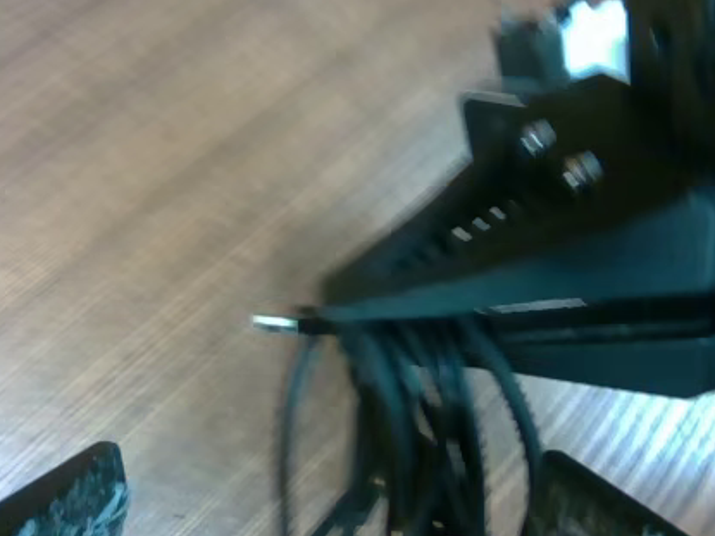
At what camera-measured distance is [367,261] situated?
0.13 metres

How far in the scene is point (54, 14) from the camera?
0.28m

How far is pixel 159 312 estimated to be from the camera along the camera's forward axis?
0.812 feet

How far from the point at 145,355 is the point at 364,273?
0.15 m

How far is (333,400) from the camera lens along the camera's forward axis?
0.821 feet

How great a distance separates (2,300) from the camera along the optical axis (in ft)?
0.78

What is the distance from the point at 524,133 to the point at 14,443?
22.7cm

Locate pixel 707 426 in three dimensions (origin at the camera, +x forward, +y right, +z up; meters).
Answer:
(0.279, 0.173, -0.078)

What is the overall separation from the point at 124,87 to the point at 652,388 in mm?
263

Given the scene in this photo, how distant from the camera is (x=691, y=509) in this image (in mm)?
266

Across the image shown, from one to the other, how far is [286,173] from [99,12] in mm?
130

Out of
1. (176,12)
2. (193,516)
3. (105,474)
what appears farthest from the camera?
(176,12)

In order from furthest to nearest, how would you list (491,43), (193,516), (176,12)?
(491,43) → (176,12) → (193,516)

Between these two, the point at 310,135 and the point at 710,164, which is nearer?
the point at 710,164

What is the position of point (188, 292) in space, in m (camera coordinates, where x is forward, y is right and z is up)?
(0.252, -0.077, -0.011)

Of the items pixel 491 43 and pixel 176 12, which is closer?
pixel 176 12

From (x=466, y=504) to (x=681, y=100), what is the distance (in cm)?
10.0

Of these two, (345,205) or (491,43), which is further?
(491,43)

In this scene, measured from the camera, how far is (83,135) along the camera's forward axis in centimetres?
26.4

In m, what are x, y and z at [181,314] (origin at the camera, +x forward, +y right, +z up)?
(0.249, -0.080, -0.021)

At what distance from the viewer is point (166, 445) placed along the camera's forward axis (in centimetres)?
23.3

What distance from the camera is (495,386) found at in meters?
0.27

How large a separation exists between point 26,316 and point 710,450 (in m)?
0.33
